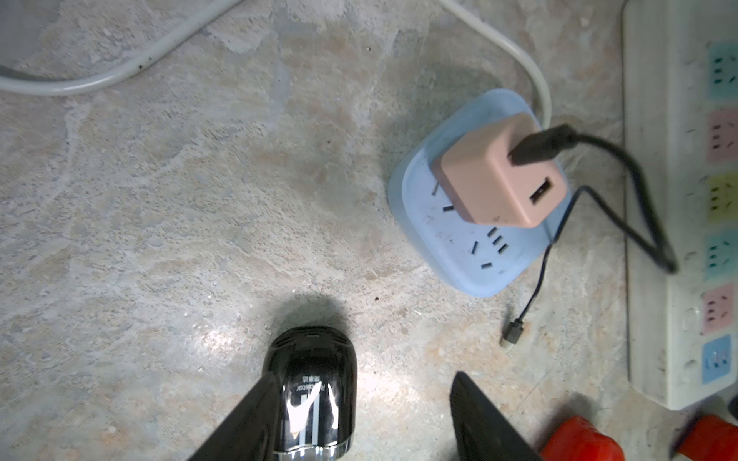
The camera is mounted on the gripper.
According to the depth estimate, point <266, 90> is 15 cm from the camera.
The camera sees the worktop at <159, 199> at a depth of 14 cm.
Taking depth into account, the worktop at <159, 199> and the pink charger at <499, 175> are 17 cm apart.
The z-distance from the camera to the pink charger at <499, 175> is 10 cm.
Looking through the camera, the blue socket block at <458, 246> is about 15 cm away.
